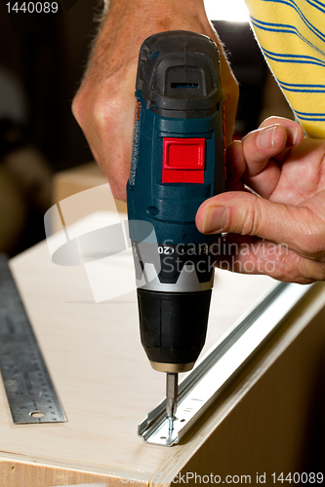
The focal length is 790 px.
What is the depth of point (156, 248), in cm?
43.7
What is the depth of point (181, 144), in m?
0.417
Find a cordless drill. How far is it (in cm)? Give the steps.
Pixel: (174, 197)
Endpoints: (171, 425), (180, 30)
Apparent size = sqrt((180 - 171)**2 + (425 - 30)**2) = 395 px
Actual size ~ 21.3 cm
Distance = focal length * actual size / apparent size = 790 * 21.3 / 395 = 42.6 cm
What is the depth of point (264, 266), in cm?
56.4
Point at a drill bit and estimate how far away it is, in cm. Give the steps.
Pixel: (171, 396)
Endpoints: (170, 430), (172, 373)
Apparent size = sqrt((172 - 170)**2 + (430 - 373)**2) = 57 px
Actual size ~ 3.3 cm
Distance = focal length * actual size / apparent size = 790 * 3.3 / 57 = 45.7 cm
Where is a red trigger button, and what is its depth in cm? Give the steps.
Pixel: (183, 160)
Endpoints: (180, 181), (186, 138)
Apparent size = sqrt((186 - 180)**2 + (181 - 138)**2) = 43 px
Actual size ~ 2.3 cm
Distance = focal length * actual size / apparent size = 790 * 2.3 / 43 = 42.3 cm
